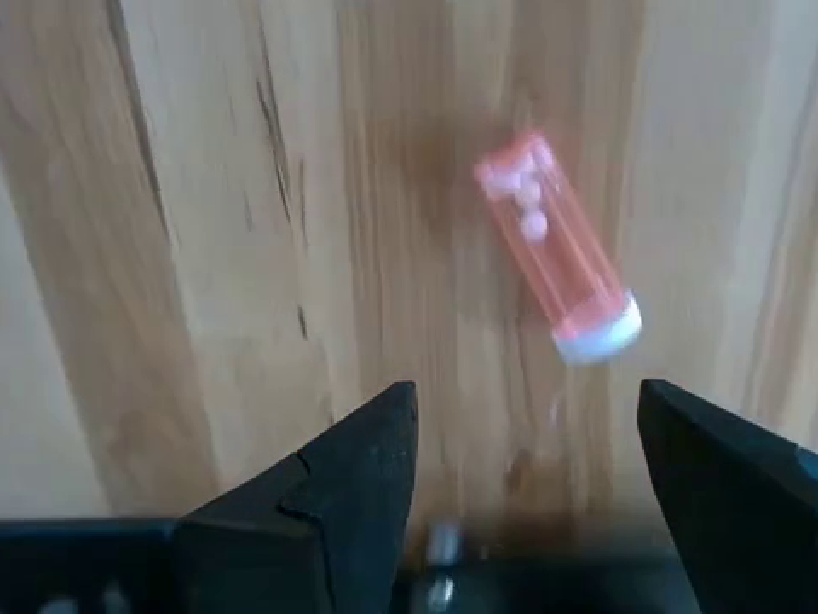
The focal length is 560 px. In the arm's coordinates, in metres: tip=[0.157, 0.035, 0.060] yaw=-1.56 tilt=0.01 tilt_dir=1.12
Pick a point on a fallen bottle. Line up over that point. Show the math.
Fallen bottle: at (558, 248)
Spot straight below the gripper: (520, 285)
Offset right in the image ≈ 0.012 m
Offset up in the image ≈ 0.013 m
Image right, in the arm's axes = (cos(yaw), sin(yaw)) = (cos(-1.56), sin(-1.56)) = (0.011, -1.000)
Image up, in the arm's axes = (-sin(yaw), cos(yaw)) = (1.000, 0.011)
Move = offset right · image right + offset up · image up = 0.012 · (0.011, -1.000) + 0.013 · (1.000, 0.011) = (0.013, -0.012) m
Goal = tip + move = (0.157, 0.035) + (0.013, -0.012) = (0.170, 0.023) m
Length of the move = √(0.013² + (-0.012)²) = 0.018 m
Lined up already (within 0.02 m)? 0.018 < 0.02, so yes
